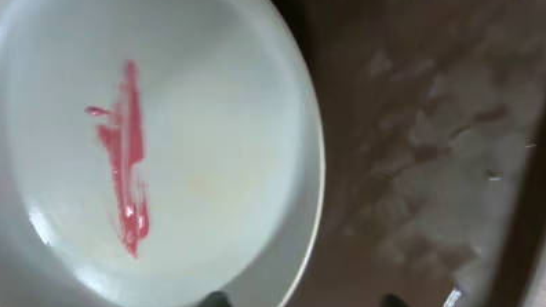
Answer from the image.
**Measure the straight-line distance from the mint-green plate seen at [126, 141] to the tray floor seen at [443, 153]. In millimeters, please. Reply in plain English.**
A string stretched from the mint-green plate seen at [126, 141] to the tray floor seen at [443, 153] would measure 136mm.

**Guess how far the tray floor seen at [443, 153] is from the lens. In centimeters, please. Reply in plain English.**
The distance between the lens and the tray floor seen at [443, 153] is 16.6cm.

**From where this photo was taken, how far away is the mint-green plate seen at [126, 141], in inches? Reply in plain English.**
Seen from the camera, the mint-green plate seen at [126, 141] lies at a depth of 8.1in.

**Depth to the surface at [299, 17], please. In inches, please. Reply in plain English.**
The distance between the lens and the surface at [299, 17] is 6.9in.

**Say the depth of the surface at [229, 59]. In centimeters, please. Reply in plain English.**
From where the picture was taken, the surface at [229, 59] is about 18.1cm away.

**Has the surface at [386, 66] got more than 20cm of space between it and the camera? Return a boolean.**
false

